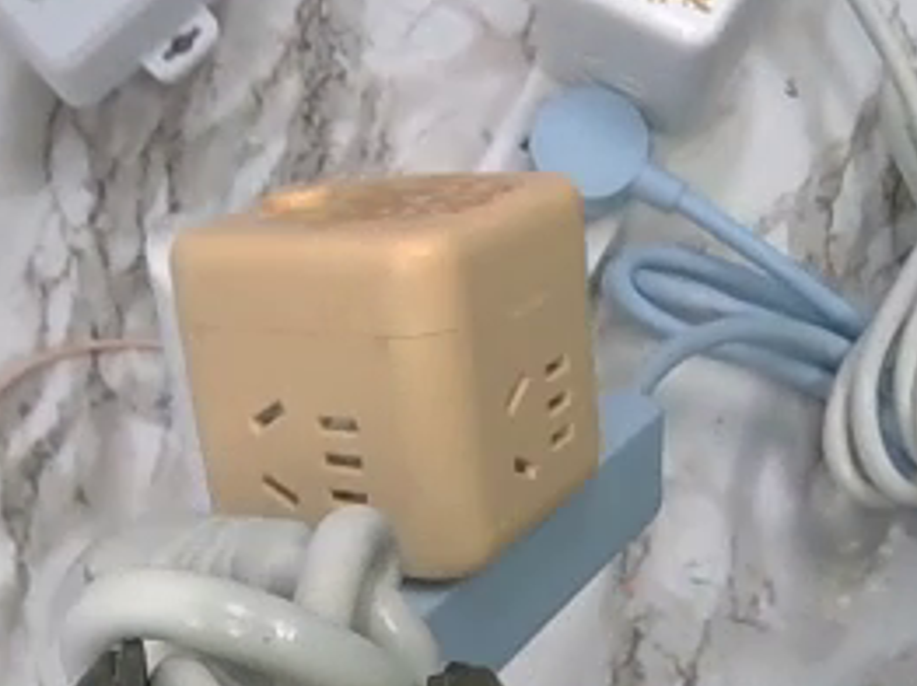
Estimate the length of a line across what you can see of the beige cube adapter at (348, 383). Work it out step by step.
True span ~ 7.1 cm
Endpoints: (189, 396), (594, 363)
Apparent span = sqrt((594 - 189)**2 + (396 - 363)**2) = 406 px
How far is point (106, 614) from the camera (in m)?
0.145
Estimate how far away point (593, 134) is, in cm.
41.3
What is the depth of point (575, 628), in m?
0.442
